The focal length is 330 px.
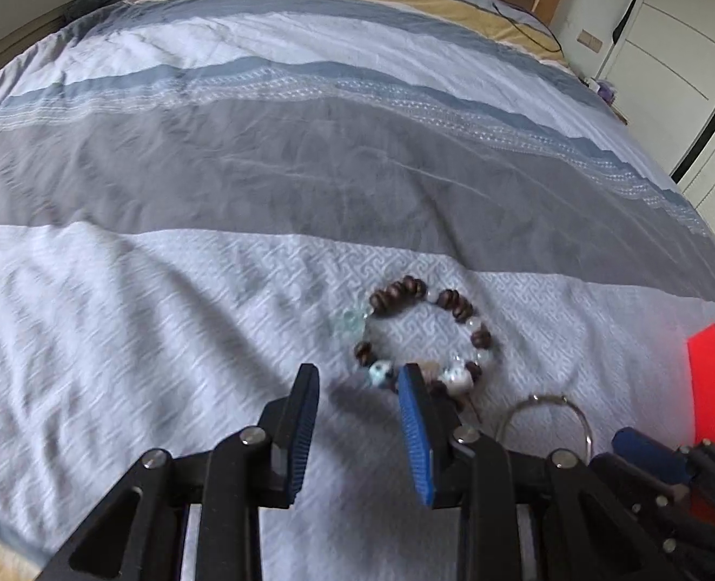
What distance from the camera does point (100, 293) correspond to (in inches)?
4.98

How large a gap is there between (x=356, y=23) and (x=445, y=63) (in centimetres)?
20.5

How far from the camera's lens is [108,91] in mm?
243

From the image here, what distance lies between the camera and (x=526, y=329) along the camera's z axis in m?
0.169

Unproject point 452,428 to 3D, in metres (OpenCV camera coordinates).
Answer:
(0.026, 0.038, 0.084)

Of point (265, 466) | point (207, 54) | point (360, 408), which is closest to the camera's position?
point (265, 466)

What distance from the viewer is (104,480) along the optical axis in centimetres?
8.8

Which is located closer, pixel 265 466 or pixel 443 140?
pixel 265 466

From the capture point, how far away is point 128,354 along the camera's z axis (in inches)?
4.57

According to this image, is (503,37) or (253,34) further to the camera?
(503,37)

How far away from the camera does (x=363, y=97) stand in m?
0.265

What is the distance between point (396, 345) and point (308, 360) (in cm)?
4.0

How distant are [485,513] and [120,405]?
5.25 inches

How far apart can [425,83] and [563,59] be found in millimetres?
1077

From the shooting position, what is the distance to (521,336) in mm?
167

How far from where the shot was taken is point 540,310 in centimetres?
17.7

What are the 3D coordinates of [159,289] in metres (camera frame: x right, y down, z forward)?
(-0.092, 0.000, 0.135)

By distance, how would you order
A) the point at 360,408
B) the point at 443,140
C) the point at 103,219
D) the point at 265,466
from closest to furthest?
the point at 265,466, the point at 360,408, the point at 103,219, the point at 443,140

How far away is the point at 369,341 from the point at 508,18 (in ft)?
4.364

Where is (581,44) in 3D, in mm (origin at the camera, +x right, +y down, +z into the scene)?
(1195, -1309, 1097)

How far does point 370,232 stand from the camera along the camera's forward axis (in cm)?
17.6

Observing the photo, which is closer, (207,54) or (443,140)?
(443,140)

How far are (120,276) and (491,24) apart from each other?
1246 millimetres
